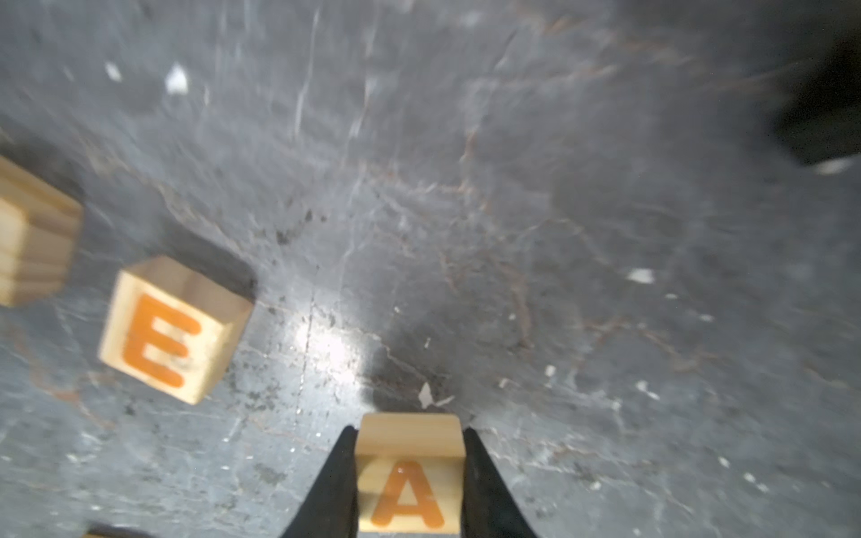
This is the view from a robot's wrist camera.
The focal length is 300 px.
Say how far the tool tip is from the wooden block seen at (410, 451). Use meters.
Approximately 0.016 meters.
